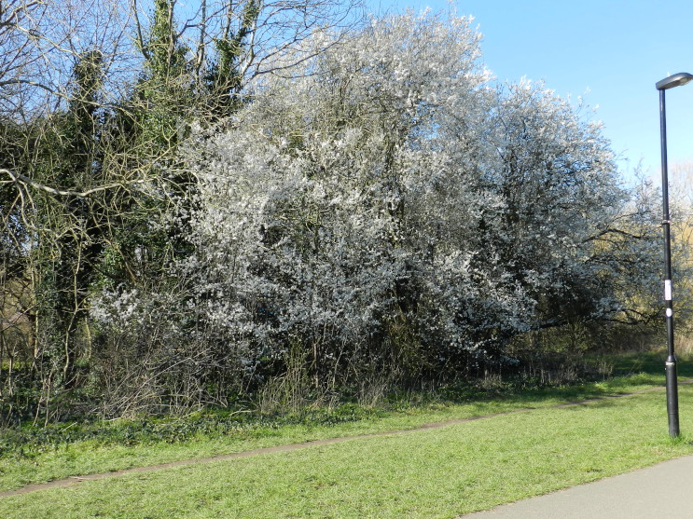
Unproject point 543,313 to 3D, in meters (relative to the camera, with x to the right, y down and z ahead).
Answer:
(6.90, 1.90, 21.78)

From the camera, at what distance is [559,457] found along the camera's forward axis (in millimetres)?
8561

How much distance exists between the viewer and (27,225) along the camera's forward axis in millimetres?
12353

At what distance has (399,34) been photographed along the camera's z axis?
59.5ft

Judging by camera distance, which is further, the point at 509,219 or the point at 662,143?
the point at 509,219

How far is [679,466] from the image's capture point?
7.97 meters

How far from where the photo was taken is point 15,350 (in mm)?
11962

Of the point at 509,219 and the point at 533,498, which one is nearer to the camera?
the point at 533,498

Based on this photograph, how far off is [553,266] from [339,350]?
8095 mm

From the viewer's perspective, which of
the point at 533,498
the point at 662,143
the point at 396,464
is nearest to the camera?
the point at 533,498

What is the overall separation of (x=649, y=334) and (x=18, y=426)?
857 inches

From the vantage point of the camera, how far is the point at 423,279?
17.0 metres

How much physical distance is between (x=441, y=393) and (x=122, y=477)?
9.92 meters

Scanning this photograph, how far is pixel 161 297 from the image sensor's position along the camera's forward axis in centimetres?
1334

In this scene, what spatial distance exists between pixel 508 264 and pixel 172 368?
1044 cm

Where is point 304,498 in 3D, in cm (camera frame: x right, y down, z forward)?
(-45, 257, 673)

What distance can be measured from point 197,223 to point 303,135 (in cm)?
395

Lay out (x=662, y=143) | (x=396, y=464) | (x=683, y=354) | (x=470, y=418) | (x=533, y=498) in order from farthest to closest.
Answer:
(x=683, y=354) → (x=470, y=418) → (x=662, y=143) → (x=396, y=464) → (x=533, y=498)

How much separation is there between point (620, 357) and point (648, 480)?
65.7 ft

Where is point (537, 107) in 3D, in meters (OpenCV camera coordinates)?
(6.27, -4.98, 20.38)

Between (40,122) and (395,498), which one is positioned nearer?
(395,498)

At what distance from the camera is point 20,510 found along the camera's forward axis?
21.3 ft

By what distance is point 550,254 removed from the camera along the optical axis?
1951 centimetres
